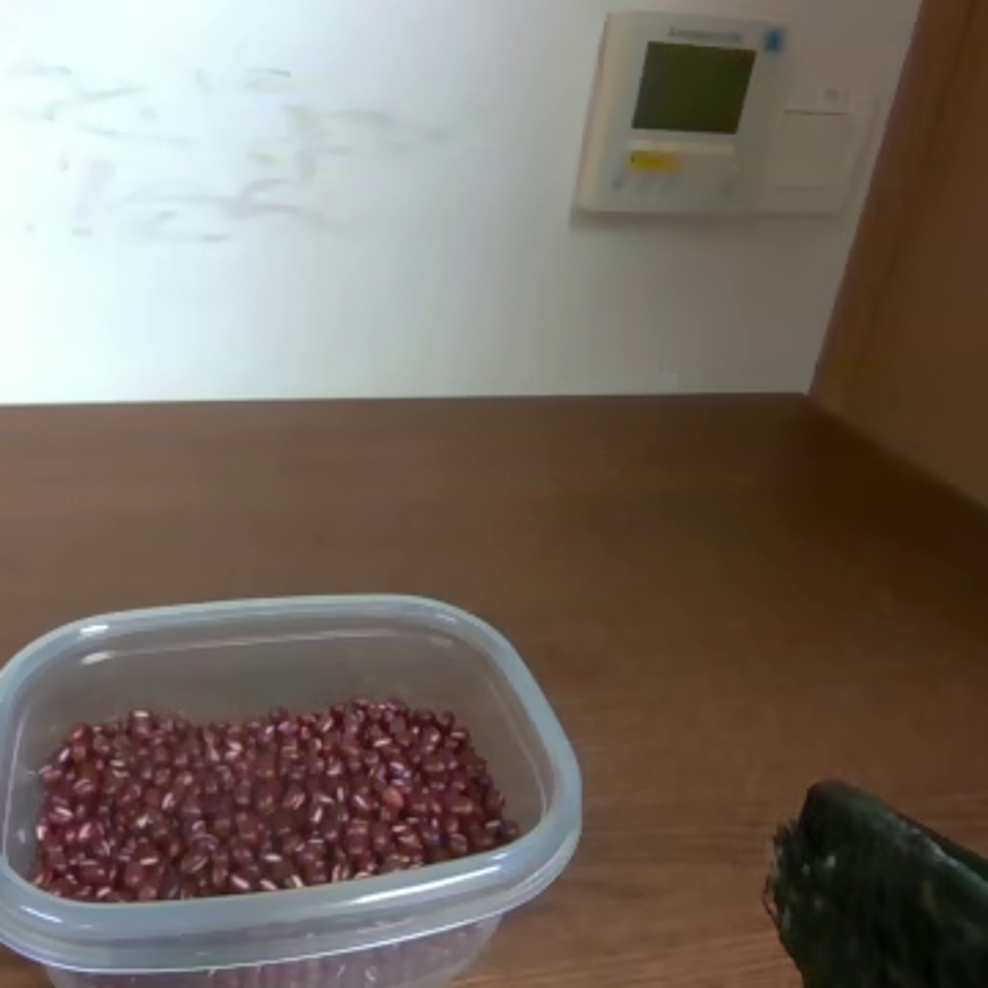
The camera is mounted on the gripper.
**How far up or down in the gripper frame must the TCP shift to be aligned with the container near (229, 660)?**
Down 4.0 in.

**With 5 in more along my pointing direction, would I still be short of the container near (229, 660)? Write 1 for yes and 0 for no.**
1

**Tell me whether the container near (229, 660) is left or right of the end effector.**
Left.

